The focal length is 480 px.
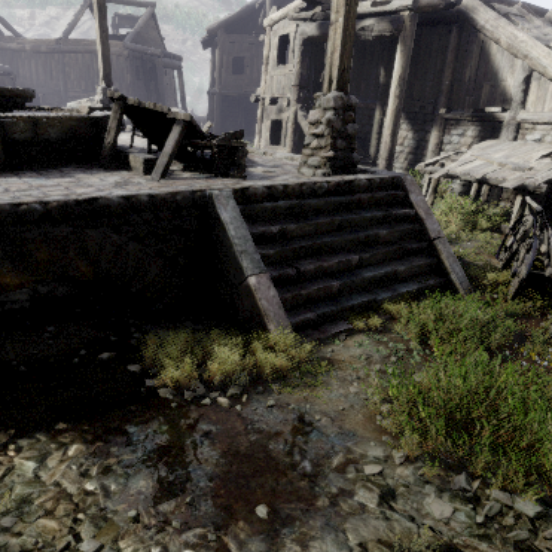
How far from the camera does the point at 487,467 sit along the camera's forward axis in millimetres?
3863

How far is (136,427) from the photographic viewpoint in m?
4.01

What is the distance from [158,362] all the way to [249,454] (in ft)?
4.91

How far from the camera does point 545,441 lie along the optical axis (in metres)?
3.88

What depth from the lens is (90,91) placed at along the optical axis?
3346cm

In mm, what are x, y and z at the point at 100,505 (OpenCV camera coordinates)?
(-1257, 1636, 3160)

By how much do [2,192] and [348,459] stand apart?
4.92 metres

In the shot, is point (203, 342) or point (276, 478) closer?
point (276, 478)

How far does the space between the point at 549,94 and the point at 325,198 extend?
399 inches

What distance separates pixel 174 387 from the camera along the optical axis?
15.0 feet

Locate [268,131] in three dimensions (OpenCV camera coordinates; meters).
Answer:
(-0.36, -5.67, 20.08)

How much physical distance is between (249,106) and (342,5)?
1165 inches

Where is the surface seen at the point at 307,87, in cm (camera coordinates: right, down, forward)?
(108, -676, 1851)

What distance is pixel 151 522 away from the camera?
10.0 feet

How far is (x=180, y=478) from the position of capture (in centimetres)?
347

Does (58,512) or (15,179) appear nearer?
(58,512)

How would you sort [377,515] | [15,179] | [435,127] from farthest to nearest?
[435,127]
[15,179]
[377,515]

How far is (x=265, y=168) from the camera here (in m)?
8.57

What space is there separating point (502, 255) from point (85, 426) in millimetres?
8702

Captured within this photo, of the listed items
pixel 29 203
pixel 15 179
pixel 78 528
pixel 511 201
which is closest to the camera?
pixel 78 528

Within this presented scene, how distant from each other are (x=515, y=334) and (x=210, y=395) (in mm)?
4307

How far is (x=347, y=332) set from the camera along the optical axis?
617cm

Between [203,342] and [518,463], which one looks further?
[203,342]
